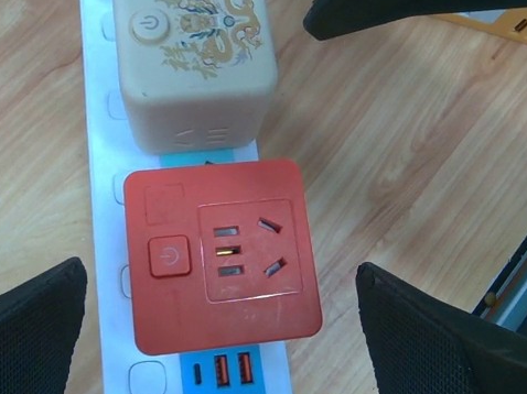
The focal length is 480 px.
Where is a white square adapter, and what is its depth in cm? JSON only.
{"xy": [197, 64], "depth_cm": 16.6}
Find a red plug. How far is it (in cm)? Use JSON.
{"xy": [221, 251], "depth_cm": 15.3}
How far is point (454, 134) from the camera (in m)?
0.263
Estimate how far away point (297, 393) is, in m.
0.228
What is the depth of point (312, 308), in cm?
14.9
